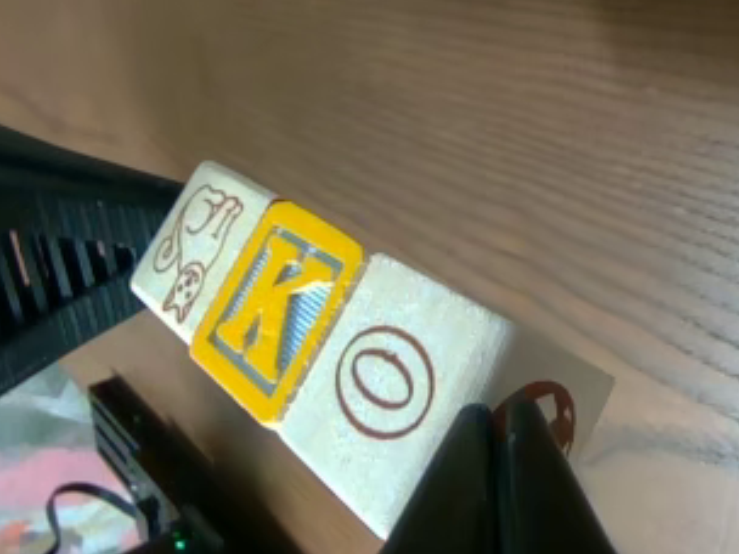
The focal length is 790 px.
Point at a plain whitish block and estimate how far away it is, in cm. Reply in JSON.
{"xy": [424, 353], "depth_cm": 10.7}
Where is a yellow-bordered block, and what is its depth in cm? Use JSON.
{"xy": [261, 334], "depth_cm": 12.6}
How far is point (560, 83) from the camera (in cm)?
22.9
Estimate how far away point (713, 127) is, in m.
0.194
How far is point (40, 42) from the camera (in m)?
0.629
